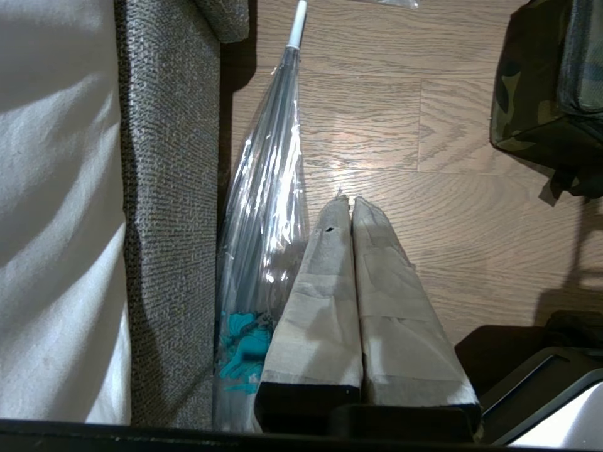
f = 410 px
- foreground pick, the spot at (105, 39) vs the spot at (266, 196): spot at (105, 39)
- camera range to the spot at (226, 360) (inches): 20
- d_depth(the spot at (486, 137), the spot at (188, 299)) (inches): 8
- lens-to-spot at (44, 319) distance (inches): 7
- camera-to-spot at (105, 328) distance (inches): 9
